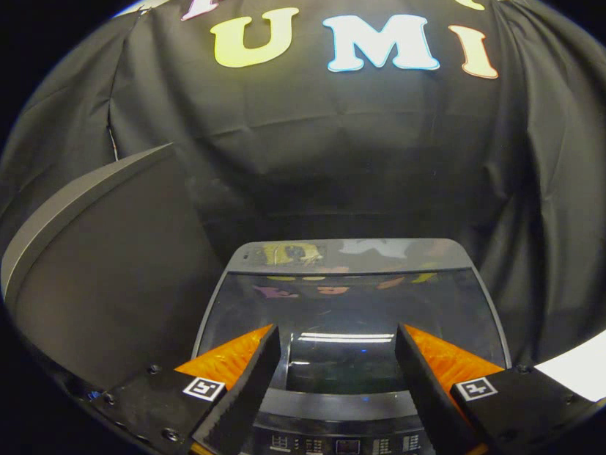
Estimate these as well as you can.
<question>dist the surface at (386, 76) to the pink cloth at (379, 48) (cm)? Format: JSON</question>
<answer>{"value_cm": null}</answer>
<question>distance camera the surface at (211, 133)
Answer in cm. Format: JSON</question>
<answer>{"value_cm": 74.9}</answer>
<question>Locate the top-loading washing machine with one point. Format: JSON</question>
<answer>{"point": [348, 256]}</answer>
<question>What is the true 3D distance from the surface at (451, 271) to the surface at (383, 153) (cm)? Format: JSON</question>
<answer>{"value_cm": 55.3}</answer>
